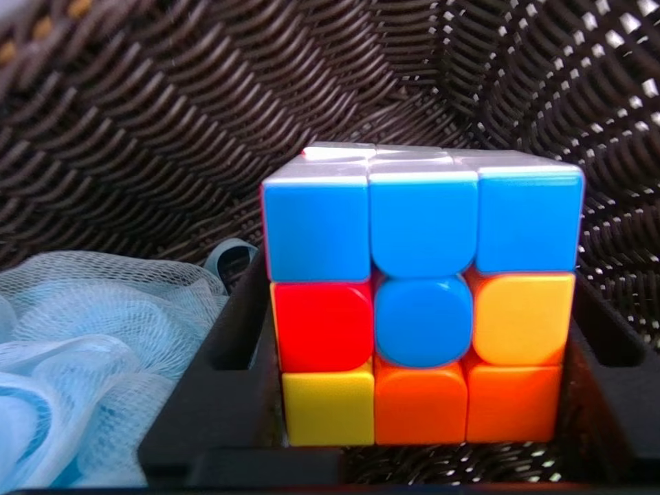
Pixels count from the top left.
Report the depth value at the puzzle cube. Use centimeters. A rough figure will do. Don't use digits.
nine centimetres
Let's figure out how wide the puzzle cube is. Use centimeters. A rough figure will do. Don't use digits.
two centimetres
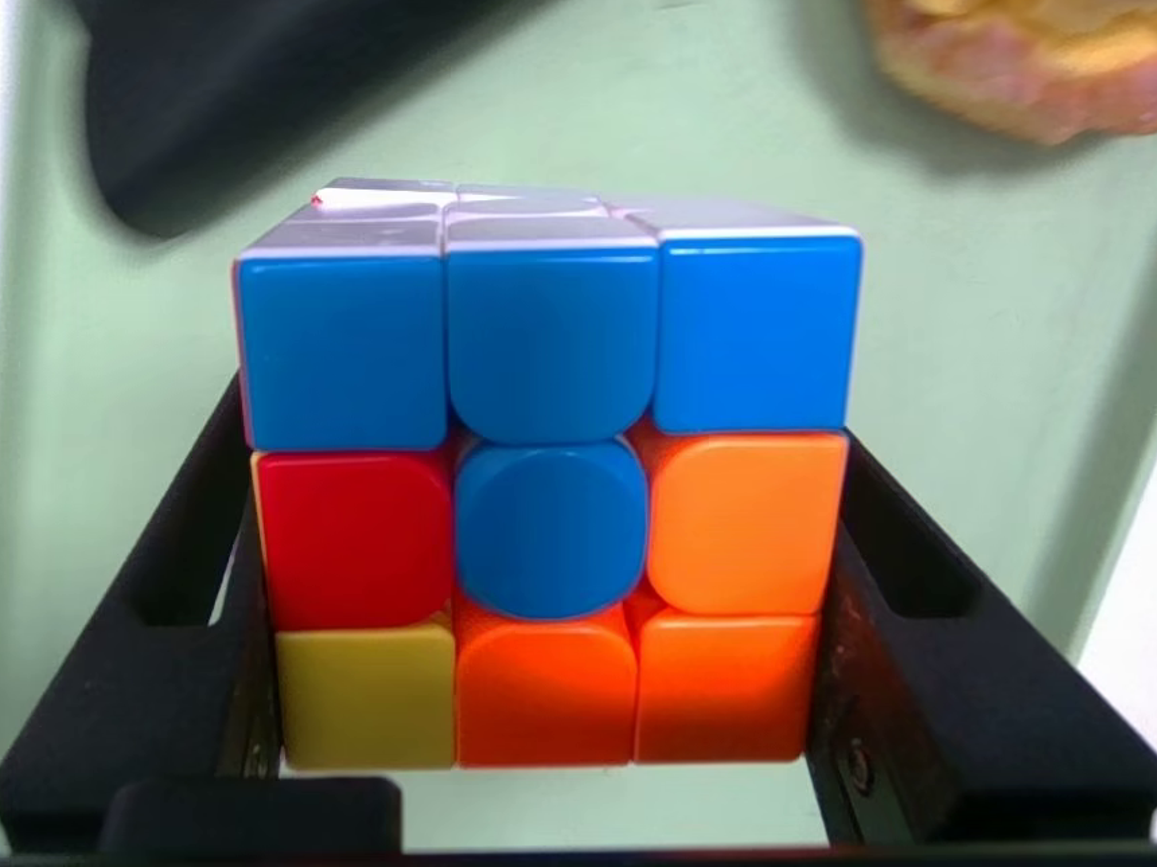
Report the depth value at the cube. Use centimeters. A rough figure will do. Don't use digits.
nine centimetres
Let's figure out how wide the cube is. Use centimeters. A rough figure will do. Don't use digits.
two centimetres
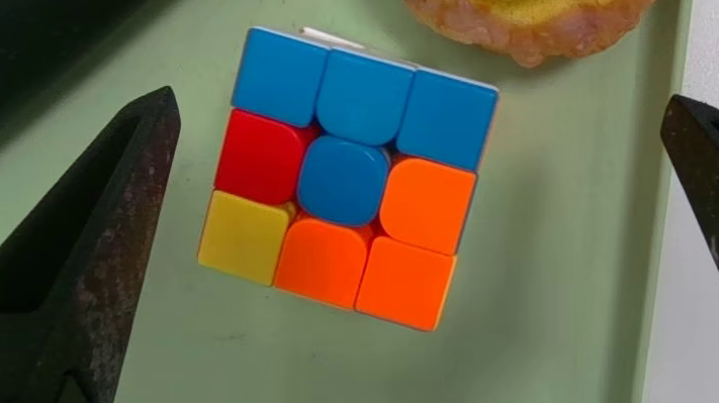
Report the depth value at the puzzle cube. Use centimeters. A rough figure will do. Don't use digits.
fourteen centimetres
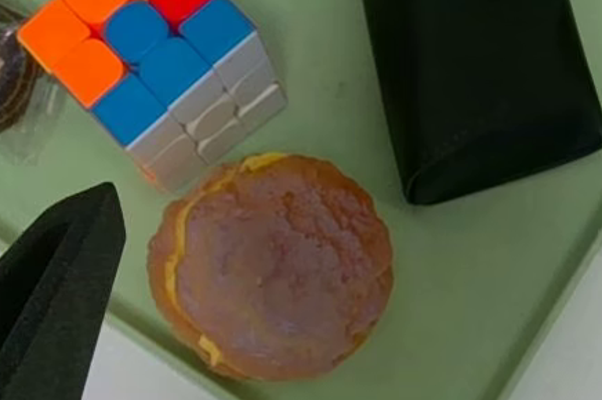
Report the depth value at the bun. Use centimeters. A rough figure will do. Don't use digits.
twenty-six centimetres
